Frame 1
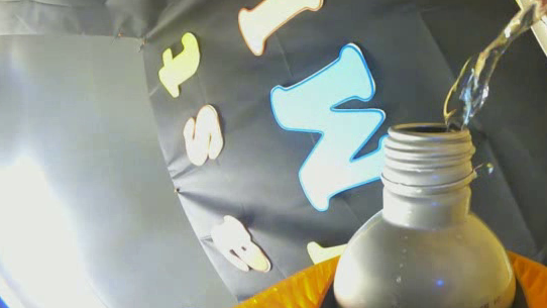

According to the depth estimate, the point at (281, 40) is 33 inches from the camera.
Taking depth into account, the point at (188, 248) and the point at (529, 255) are 48 inches apart.
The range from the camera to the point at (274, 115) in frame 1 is 34 inches.
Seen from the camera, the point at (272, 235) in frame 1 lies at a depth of 37 inches.
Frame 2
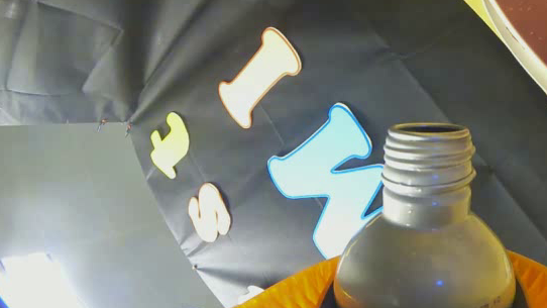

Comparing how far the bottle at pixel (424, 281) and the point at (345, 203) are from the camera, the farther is the point at (345, 203).
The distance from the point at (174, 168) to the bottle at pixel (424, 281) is 47 inches.
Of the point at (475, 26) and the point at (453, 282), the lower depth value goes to the point at (453, 282).
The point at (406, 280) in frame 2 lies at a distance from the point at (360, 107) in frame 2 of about 25 inches.
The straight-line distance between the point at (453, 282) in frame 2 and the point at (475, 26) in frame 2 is 25 inches.
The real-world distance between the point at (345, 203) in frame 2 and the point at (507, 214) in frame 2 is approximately 14 inches.
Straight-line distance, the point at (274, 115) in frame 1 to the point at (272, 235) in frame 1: 15 inches.
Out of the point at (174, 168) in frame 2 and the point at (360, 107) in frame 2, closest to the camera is the point at (360, 107) in frame 2.
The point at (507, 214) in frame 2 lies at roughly 20 inches from the camera.
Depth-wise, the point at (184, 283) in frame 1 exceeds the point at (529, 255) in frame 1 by 38 inches.
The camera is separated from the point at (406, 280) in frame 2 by 3 inches.
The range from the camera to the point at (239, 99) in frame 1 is 37 inches.
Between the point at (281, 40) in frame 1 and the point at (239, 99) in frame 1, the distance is 9 inches.
